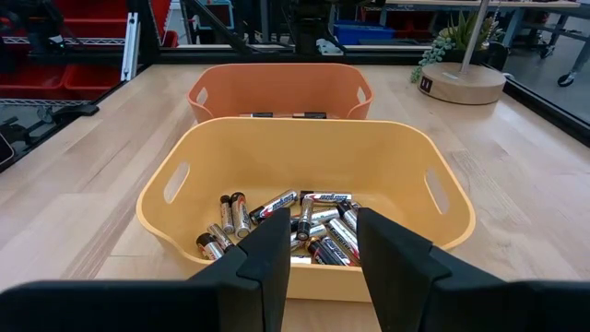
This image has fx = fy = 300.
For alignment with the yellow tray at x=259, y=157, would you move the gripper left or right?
left
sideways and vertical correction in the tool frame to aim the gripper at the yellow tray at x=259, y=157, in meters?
0.048 left, 0.037 down
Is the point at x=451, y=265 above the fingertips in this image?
no
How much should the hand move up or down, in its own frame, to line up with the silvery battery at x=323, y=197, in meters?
0.071 down
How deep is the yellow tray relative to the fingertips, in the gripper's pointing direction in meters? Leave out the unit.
0.178
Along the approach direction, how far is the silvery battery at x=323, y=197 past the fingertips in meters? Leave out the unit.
0.159
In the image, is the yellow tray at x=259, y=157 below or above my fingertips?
above
